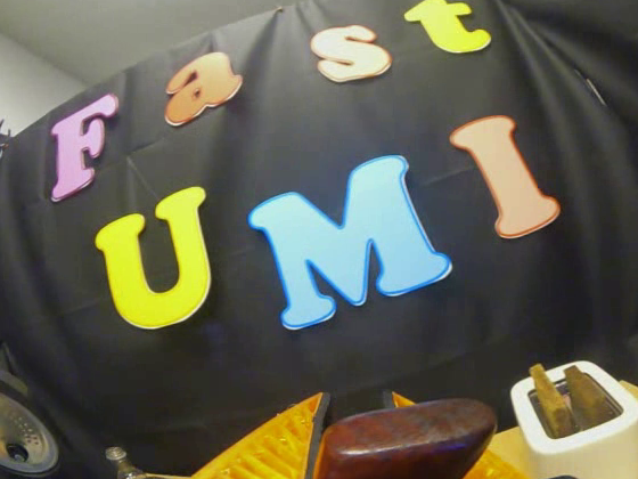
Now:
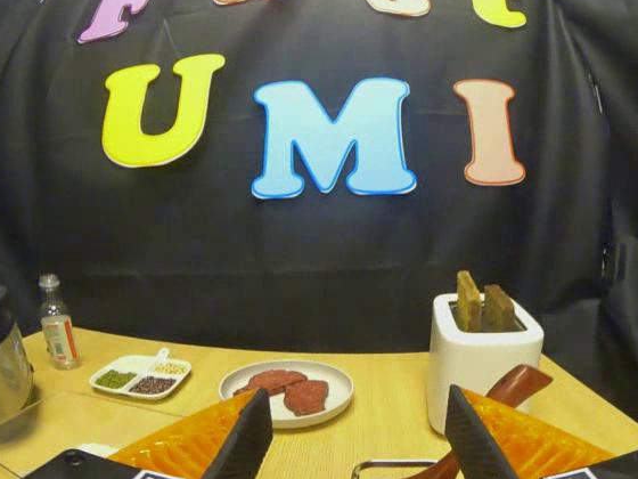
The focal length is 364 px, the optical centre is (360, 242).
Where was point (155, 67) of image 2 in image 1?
[138, 217]
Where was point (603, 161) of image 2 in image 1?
[628, 159]
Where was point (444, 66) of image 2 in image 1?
[431, 120]
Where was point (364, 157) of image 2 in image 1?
[386, 255]
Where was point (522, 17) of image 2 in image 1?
[484, 34]
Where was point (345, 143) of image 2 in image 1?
[361, 245]
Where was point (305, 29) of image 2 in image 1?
[273, 127]
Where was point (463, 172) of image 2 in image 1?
[494, 230]
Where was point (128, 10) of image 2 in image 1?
[88, 155]
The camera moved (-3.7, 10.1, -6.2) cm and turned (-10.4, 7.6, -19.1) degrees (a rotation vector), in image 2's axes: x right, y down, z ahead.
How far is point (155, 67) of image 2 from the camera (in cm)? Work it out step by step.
Same point in image 1: (138, 217)
Lens distortion: too large to triangulate
Depth by eye ≈ 69.5 cm
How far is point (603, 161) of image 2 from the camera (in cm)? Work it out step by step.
Same point in image 1: (628, 159)
Lens distortion: too large to triangulate
Depth by eye ≈ 80.1 cm
